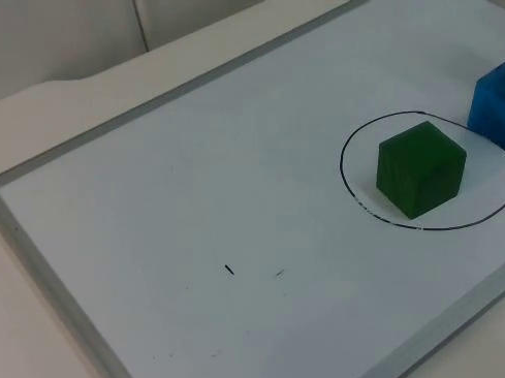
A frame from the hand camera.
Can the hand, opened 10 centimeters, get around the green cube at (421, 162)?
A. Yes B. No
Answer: A. Yes
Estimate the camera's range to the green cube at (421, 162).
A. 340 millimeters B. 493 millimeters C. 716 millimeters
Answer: B. 493 millimeters
